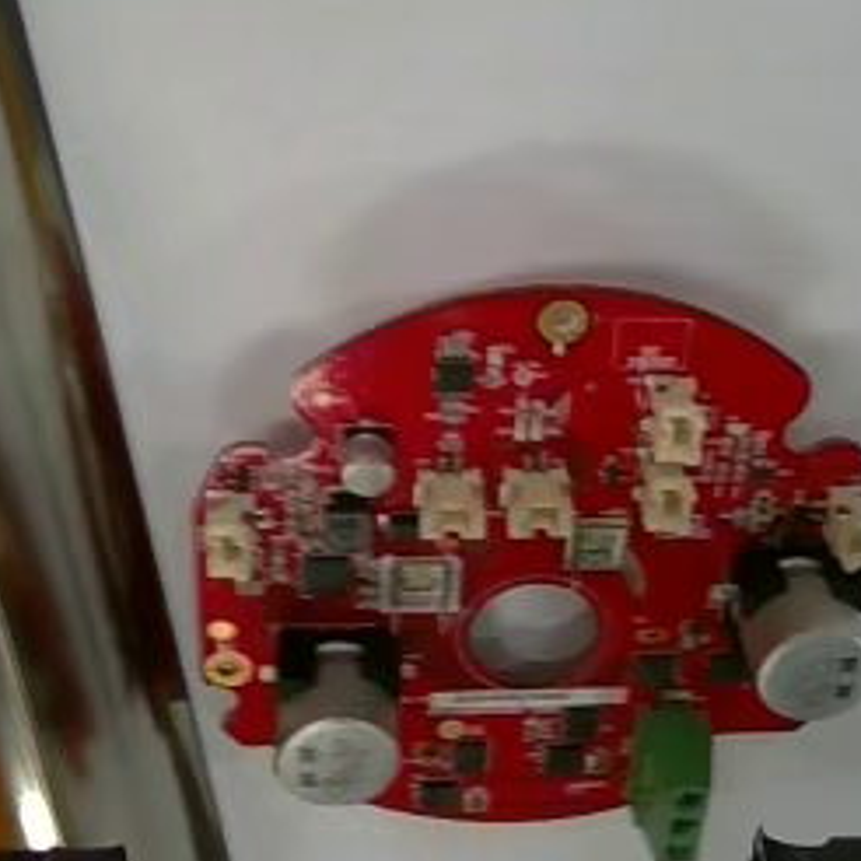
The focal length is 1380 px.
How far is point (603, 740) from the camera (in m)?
0.20
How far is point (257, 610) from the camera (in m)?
0.18
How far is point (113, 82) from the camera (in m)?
0.17
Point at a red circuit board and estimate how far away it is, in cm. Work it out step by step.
Location: (460, 418)
Edge pixels: (196, 572), (818, 537)
Size in pixels = sqrt((818 - 196)^2 + (572 - 537)^2) = 623 px
Actual size: about 8.3 cm
Distance = focal length * actual size / size in pixels = 1380 * 8.3 / 623 = 18.4 cm
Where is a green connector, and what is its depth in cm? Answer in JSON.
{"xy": [677, 750], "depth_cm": 19.1}
